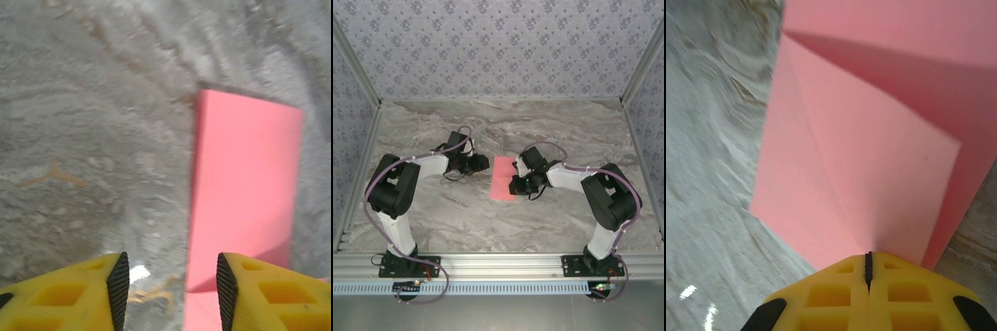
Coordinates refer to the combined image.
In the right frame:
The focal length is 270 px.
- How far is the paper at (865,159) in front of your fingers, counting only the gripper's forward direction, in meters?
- 0.021 m
